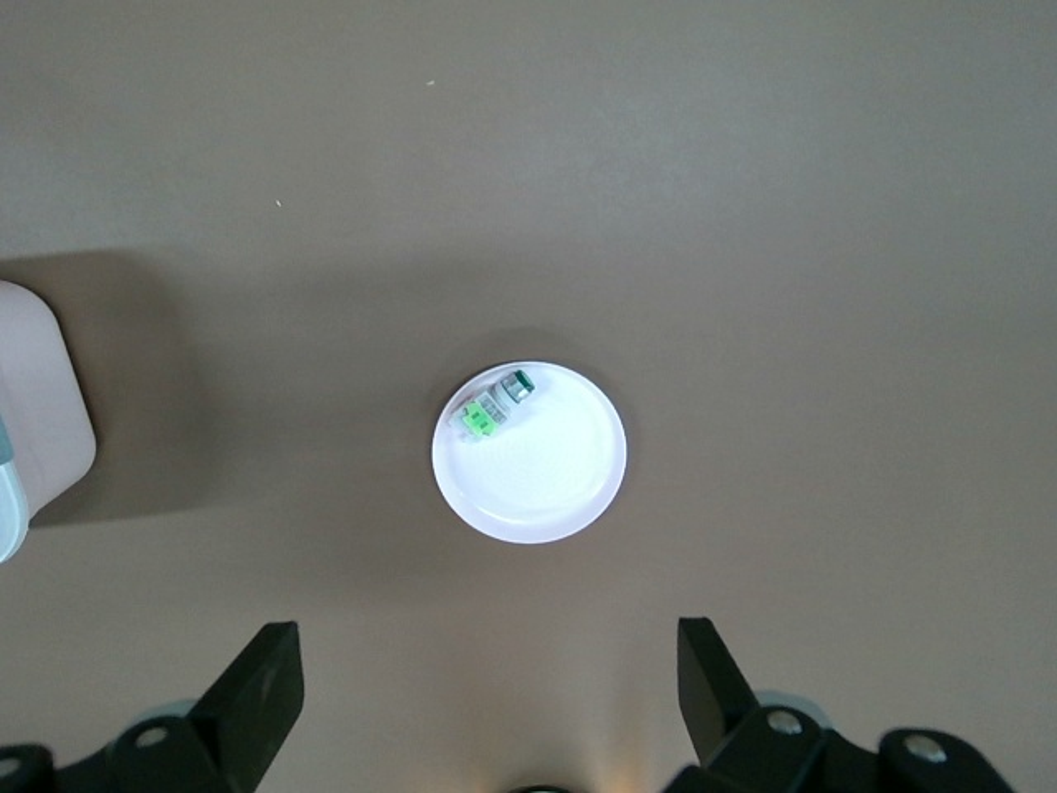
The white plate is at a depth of 0.63 meters.
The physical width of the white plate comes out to 0.18 meters.
